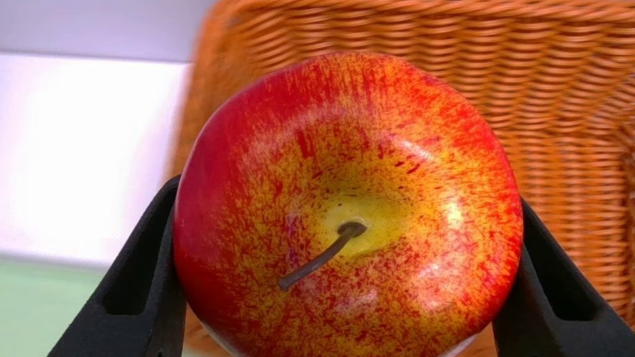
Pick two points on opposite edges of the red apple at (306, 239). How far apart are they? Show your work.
Real size: about 6.7 cm
Edges: (182, 285), (509, 165)
Size in pixels = sqrt((509 - 182)^2 + (285 - 165)^2) = 348 px
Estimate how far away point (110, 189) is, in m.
0.307
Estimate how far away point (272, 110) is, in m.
0.075
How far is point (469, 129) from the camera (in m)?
0.078
